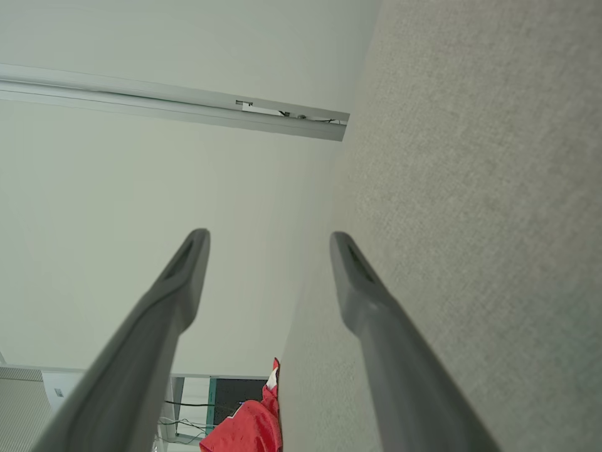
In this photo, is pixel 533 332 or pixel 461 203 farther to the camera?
pixel 461 203

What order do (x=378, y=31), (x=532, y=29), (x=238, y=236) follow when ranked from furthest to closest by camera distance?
(x=238, y=236), (x=378, y=31), (x=532, y=29)

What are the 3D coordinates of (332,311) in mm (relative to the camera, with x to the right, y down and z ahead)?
(33, 92, 335)

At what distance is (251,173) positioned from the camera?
720 millimetres

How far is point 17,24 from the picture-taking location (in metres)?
0.484

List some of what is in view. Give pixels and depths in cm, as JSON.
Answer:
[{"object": "garment", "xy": [250, 427], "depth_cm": 54.8}]

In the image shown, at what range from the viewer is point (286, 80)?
2.023 ft

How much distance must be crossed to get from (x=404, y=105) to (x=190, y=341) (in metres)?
1.038

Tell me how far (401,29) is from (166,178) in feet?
1.949

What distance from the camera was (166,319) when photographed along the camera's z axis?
72 mm

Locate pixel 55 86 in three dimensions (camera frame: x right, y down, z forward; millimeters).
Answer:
(-488, -278, 554)

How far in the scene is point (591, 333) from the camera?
0.109 m

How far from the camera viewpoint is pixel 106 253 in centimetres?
77.7

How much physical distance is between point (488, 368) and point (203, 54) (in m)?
0.640

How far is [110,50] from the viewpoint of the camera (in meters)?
0.536

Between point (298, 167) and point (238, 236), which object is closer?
point (298, 167)

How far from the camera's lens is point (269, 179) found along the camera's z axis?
0.736 meters

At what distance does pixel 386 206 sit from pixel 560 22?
5.64 inches
